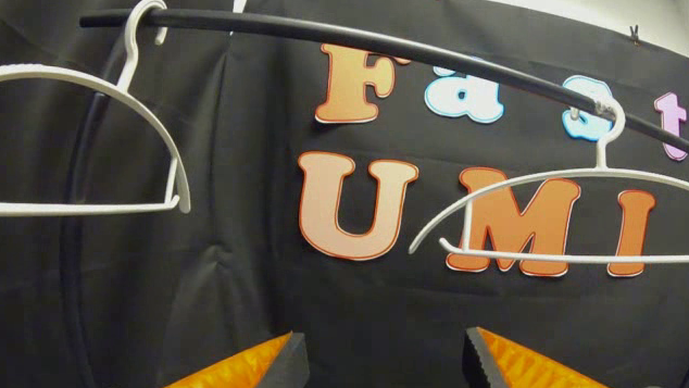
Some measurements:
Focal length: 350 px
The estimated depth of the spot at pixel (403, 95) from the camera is 89 centimeters.
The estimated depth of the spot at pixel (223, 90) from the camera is 97 centimeters.
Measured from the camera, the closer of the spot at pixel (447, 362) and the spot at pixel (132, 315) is the spot at pixel (132, 315).
